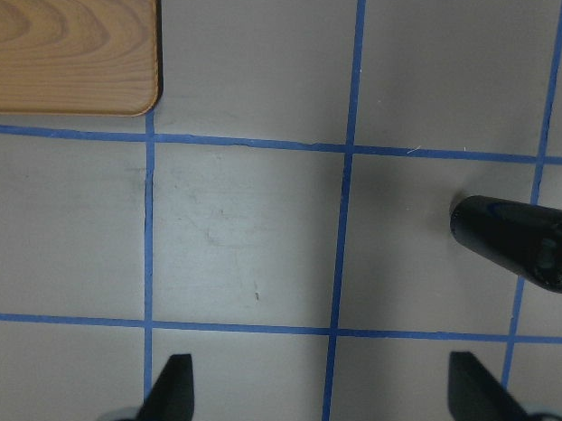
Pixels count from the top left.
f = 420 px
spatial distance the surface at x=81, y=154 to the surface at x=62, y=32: 14.1 cm
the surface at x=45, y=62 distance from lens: 48.6 cm
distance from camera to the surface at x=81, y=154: 50.7 cm
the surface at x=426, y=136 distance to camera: 51.0 cm
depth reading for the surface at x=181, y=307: 54.1 cm
